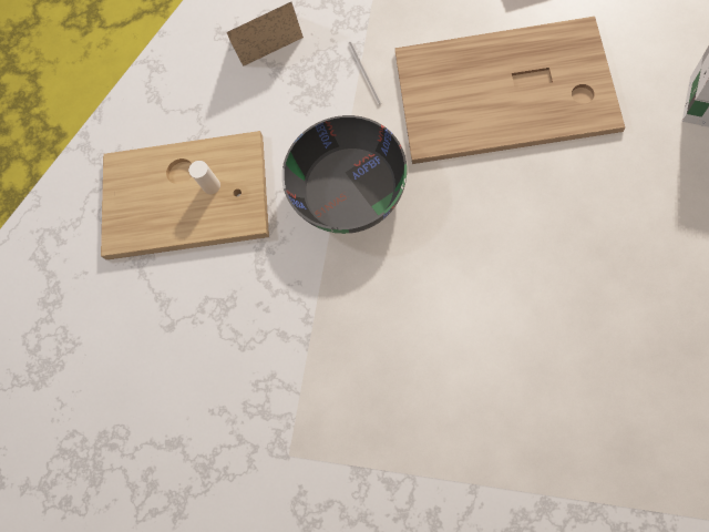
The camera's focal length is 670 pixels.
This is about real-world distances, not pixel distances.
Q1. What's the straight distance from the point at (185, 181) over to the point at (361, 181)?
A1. Approximately 16.4 cm

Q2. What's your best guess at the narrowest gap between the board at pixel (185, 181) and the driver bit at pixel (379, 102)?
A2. Approximately 11.1 cm

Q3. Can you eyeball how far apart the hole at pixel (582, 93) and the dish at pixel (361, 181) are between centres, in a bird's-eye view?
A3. Approximately 22.8 cm

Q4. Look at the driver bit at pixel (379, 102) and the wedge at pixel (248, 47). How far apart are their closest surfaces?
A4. Approximately 4.6 cm

